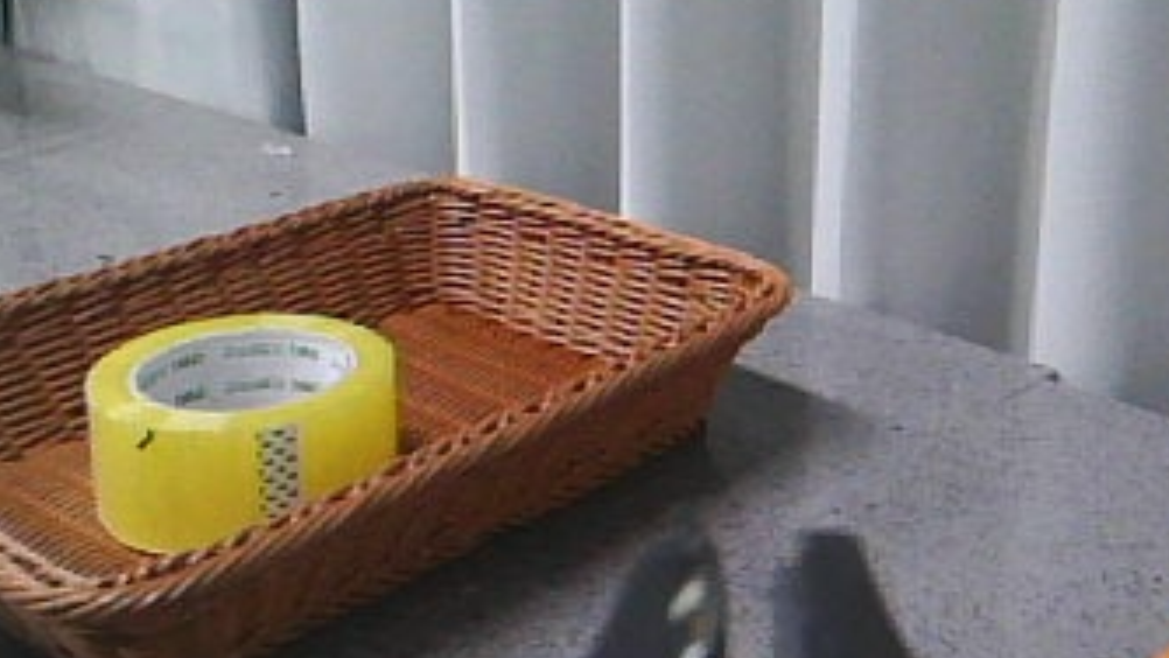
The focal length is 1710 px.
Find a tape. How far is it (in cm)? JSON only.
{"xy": [232, 418], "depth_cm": 59.5}
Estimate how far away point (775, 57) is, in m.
0.885
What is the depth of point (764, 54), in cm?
88.5
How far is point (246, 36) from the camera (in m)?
1.129
